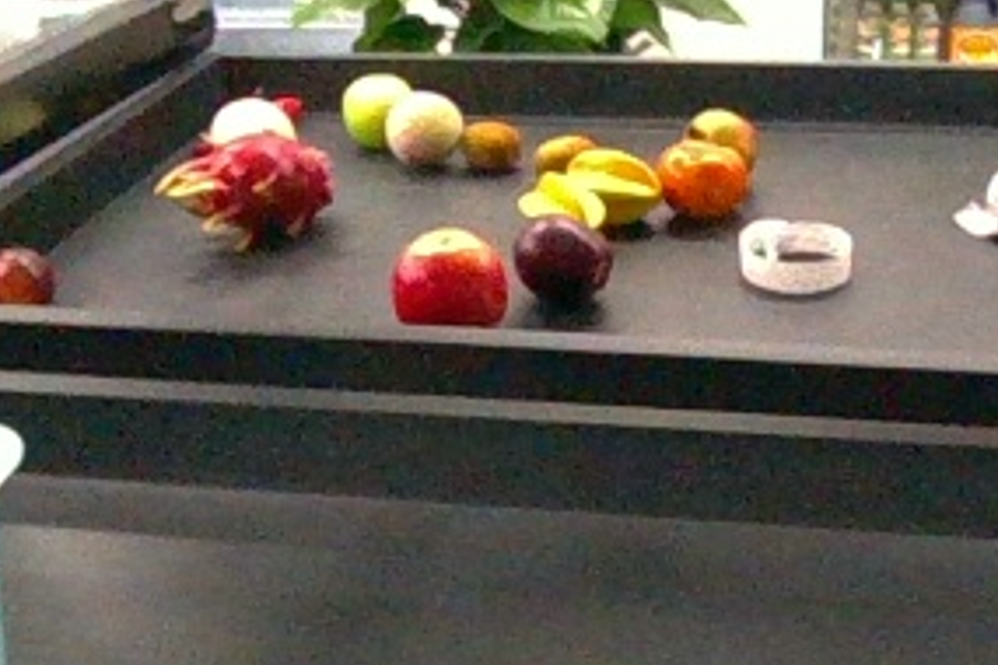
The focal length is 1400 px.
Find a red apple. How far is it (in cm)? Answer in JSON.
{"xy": [449, 278], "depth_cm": 109.9}
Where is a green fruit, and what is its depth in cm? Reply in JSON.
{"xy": [379, 92], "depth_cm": 150.5}
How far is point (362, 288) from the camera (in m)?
1.190
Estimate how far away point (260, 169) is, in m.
1.268
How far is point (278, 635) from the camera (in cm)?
79.5
